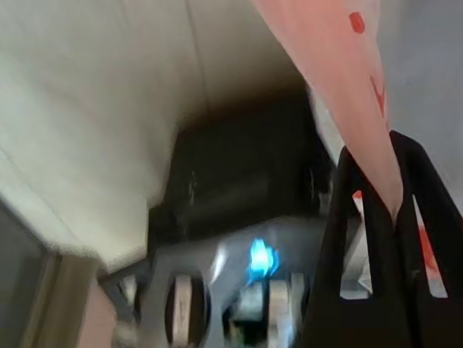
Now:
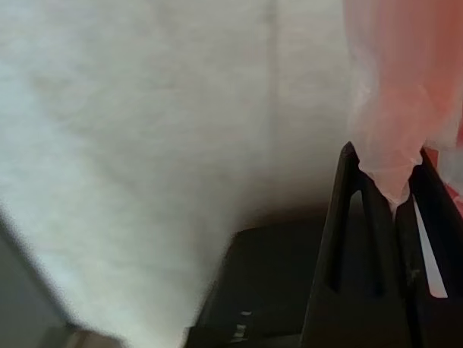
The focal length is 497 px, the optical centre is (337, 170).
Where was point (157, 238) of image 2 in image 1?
[109, 150]
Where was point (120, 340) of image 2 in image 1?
[94, 258]
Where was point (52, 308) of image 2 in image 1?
[24, 233]
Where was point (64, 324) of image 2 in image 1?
[38, 248]
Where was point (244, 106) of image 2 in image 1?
[162, 9]
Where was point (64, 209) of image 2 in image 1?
[14, 135]
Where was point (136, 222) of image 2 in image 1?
[86, 137]
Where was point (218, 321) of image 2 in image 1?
[173, 193]
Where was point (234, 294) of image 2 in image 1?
[184, 172]
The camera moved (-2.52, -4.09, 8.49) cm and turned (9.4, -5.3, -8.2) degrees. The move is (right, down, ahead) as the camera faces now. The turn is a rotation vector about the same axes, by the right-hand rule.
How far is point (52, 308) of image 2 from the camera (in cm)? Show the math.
In image 1: (24, 233)
Lens distortion: small
With the camera's turn undone = (24, 233) rotated by (-9.4, 5.3, 8.2) degrees = (66, 271)
Disparity in y = 271 - 308 = -37 px
Pixels from centre = 271 - 170 = 101 px
Depth = (focal length × move down - pixels from centre × move ahead) / disparity = (497 × (-4.09) - 101 × 8.49) / (-37) = (-2032.73 - 857.49) / (-37) = -2890.22 / (-37) = 78.1 cm
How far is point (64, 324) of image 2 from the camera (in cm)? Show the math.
In image 1: (38, 248)
Lens distortion: small
With the camera's turn undone = (38, 248) rotated by (-9.4, 5.3, 8.2) degrees = (76, 288)
Disparity in y = 288 - 324 = -36 px
Pixels from centre = 288 - 170 = 118 px
Depth = (focal length × move down - pixels from centre × move ahead) / disparity = (497 × (-4.09) - 118 × 8.49) / (-36) = (-2032.73 - 1001.82) / (-36) = -3034.55 / (-36) = 84.3 cm
